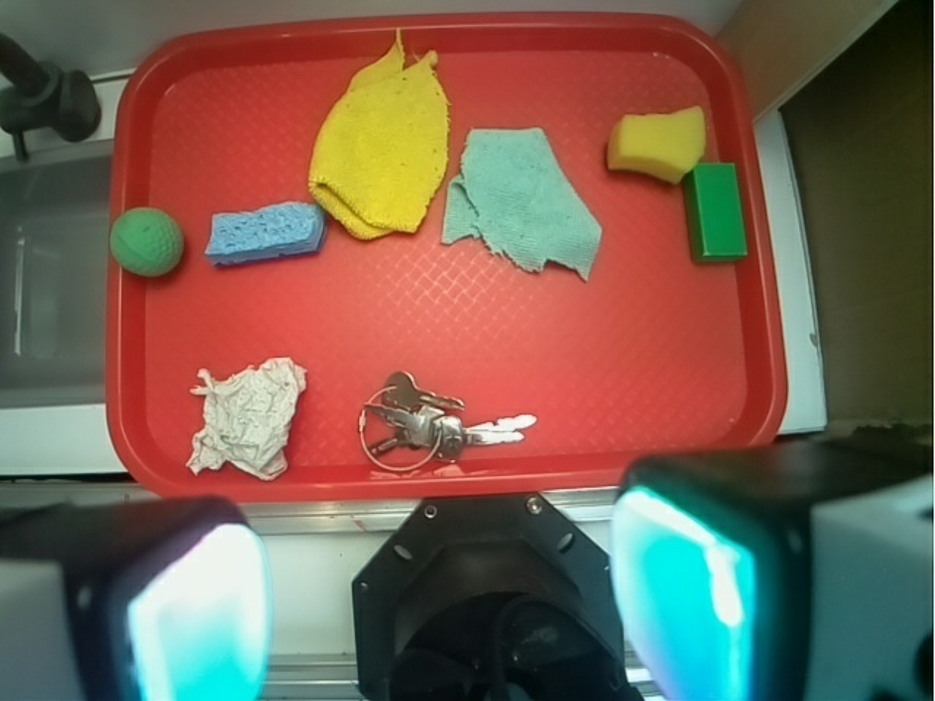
Input: How broad is the blue sponge at column 263, row 232? Use centimetres.
Output: 2.9
Input: Determine whether the yellow sponge at column 656, row 145 is narrower than 2.7 centimetres. Return a boolean.
Output: False
Input: What gripper opening do I need for the green block? Use centimetres.
Output: 3.3
Input: Before the grasp: does the teal cloth at column 523, row 196 fit within a 20 centimetres grip aperture? Return a boolean.
Output: True
Input: What is the longest dimension of the blue sponge at column 263, row 232? Use centimetres.
Output: 6.8
Input: Measure the yellow sponge at column 656, row 145 for me, longest side. Use centimetres.
Output: 5.9
Input: What does the green ball measure across? Use centimetres.
Output: 3.9
Input: Does the yellow cloth at column 383, row 145 fit in 4 centimetres of space side to side? Return a boolean.
Output: False
